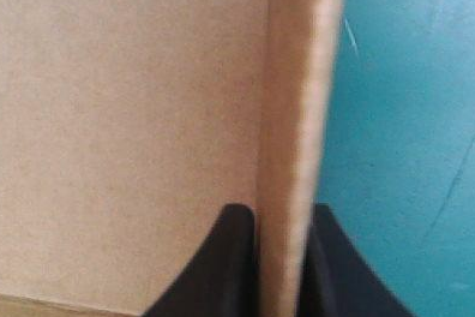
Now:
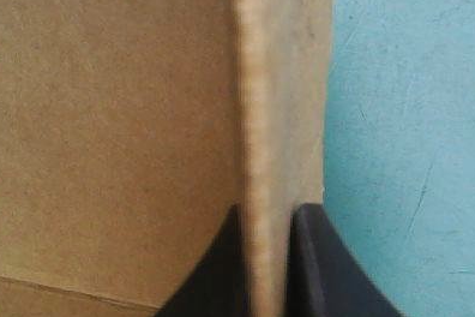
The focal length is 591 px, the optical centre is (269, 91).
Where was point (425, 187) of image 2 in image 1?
[460, 175]
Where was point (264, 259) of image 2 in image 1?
moved
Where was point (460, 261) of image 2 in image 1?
out of view
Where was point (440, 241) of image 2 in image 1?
out of view
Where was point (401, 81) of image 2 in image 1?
out of view
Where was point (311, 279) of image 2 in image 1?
on the gripper
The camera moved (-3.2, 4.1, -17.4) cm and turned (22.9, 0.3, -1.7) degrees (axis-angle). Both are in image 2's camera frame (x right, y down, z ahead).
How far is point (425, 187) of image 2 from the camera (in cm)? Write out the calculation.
Match in image 1: (460, 175)
Lens distortion: small
Corrected for the turn = (460, 175) rotated by (-22.9, -0.3, 1.7) degrees = (479, 453)
Shift in y = 453 − 187 = 266 px
Pixels from centre = 453 − 91 = 362 px
Depth = (focal length × move down − pixels from centre × move ahead) ÷ shift = (591 × 4.1 − 362 × (-17.4)) ÷ 266 = (2423.1 − (-6298.8)) ÷ 266 = 8721.9 ÷ 266 = 32.8 cm
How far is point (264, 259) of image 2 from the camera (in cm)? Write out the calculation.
Match in image 1: it moved, so can't triangulate
Depth by eye ≈ 9.4 cm
